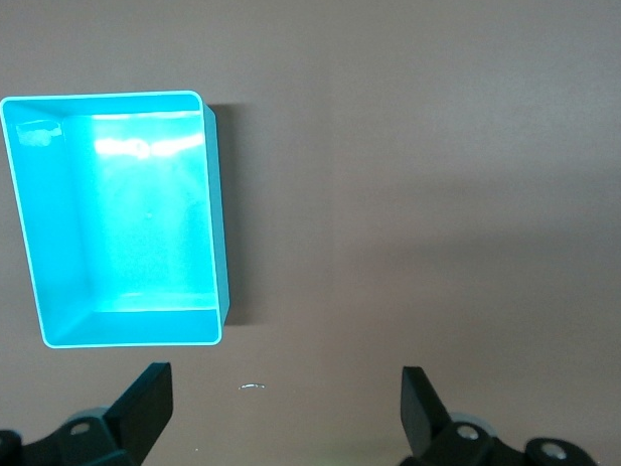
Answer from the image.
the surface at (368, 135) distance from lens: 565 mm.
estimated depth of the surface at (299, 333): 614 mm.
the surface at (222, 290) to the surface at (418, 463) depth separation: 467 mm.
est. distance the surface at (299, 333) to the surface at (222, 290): 145 mm.
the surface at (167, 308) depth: 607 mm.
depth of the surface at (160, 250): 592 mm.
